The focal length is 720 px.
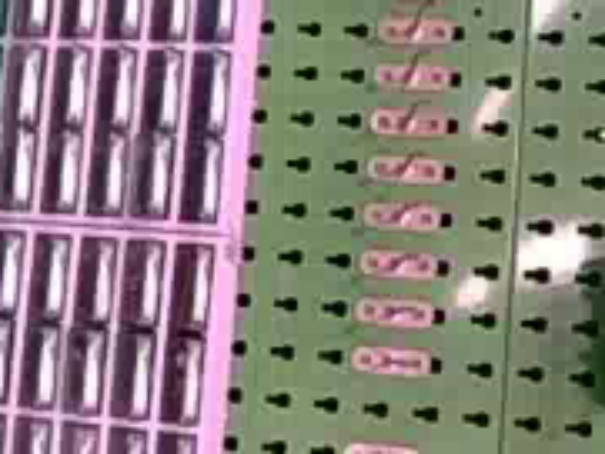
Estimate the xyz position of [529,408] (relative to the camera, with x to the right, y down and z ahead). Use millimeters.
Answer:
(223, 183, 736)

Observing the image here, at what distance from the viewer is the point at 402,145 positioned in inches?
30.88

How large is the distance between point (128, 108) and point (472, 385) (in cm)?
43.1

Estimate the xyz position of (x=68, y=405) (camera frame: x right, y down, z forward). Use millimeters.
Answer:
(-199, 151, 583)

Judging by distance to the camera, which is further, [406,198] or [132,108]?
[406,198]

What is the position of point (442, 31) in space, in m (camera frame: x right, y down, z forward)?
(0.143, -0.203, 0.806)

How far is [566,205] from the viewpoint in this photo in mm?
774

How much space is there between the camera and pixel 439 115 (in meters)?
0.79

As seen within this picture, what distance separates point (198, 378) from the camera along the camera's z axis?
58.6 cm

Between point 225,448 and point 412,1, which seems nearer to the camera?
point 225,448

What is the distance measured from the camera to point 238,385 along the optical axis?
0.74 m

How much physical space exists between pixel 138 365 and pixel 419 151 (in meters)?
0.38

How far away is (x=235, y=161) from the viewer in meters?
0.67

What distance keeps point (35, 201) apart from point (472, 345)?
44.9 centimetres

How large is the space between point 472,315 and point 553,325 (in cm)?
7.8

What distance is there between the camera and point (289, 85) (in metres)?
0.80

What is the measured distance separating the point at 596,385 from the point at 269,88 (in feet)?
1.48

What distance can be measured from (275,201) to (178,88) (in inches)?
7.39

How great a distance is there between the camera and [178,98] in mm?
629

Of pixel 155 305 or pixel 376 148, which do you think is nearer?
pixel 155 305

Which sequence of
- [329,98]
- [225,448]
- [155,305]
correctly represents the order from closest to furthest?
[155,305] → [225,448] → [329,98]

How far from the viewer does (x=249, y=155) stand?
783mm

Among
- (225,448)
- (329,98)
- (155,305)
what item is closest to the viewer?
(155,305)
